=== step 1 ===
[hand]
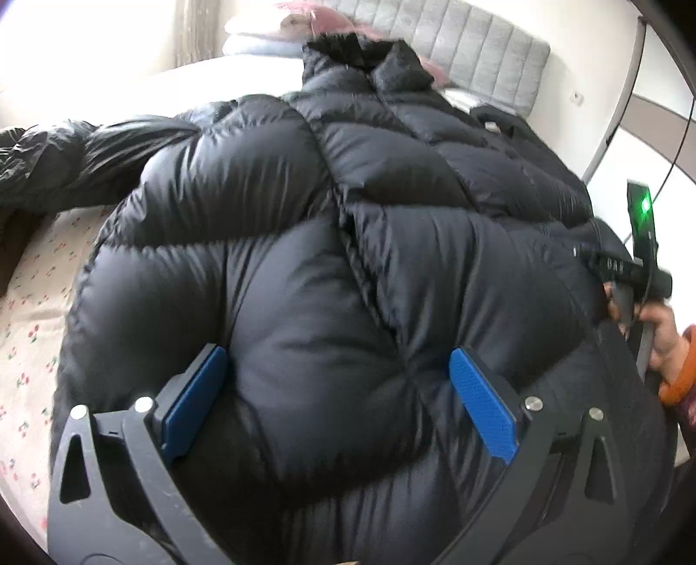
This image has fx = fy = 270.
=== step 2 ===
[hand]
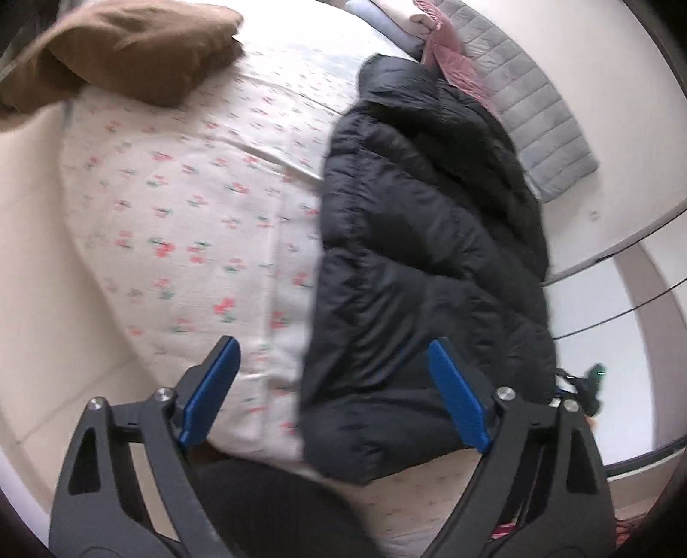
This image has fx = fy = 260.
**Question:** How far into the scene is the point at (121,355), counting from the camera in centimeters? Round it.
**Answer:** 13 cm.

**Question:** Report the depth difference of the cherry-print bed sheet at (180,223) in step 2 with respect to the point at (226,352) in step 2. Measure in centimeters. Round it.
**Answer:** 9 cm.

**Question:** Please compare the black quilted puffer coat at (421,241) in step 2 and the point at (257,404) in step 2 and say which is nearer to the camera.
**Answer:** The point at (257,404) in step 2.

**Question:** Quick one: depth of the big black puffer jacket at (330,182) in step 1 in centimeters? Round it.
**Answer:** 18 cm.

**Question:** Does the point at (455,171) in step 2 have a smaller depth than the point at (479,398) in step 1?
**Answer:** No.

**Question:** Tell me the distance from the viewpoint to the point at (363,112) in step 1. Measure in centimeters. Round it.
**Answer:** 27 cm.

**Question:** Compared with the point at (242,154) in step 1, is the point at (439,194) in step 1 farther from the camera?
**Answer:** Yes.

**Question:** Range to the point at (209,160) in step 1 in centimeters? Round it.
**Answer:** 16 cm.

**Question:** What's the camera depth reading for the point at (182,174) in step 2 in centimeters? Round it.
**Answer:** 20 cm.

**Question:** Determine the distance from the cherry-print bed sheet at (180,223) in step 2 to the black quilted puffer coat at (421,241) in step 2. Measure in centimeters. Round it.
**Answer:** 22 cm.

